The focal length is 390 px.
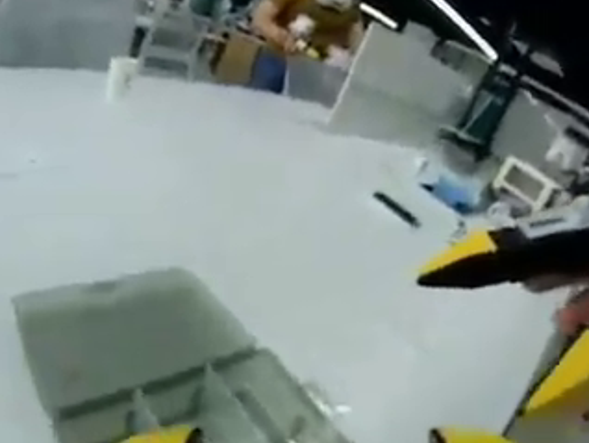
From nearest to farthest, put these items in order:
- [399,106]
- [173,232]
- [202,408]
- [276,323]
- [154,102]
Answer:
1. [202,408]
2. [276,323]
3. [173,232]
4. [154,102]
5. [399,106]

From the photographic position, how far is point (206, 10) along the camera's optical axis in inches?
134.67

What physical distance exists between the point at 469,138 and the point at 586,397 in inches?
83.29

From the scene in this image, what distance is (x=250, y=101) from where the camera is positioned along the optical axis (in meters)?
1.189

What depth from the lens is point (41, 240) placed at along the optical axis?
343 mm

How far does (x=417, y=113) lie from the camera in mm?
1476

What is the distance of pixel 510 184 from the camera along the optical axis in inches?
46.72

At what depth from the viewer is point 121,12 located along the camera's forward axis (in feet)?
3.444

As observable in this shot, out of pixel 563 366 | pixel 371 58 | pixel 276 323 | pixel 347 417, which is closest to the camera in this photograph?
pixel 563 366

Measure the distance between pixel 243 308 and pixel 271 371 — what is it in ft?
0.378

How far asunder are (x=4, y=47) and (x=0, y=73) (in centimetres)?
17.0

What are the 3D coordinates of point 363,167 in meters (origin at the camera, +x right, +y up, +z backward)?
(0.174, 0.137, -0.980)

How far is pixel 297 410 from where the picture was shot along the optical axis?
9.66 inches

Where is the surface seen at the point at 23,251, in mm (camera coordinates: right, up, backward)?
(-266, -21, -319)

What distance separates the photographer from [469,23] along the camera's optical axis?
4.338 m

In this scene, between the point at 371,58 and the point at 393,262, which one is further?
the point at 371,58

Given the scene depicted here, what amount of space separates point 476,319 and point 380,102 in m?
0.947

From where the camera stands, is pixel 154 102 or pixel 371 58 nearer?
pixel 154 102

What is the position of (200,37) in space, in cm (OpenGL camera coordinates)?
(-70.2, 138.8, -268.0)

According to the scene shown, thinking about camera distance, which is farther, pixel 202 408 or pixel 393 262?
pixel 393 262

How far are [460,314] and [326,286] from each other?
8.47 inches

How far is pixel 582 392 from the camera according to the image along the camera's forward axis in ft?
0.376

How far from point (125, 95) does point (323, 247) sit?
0.624 meters
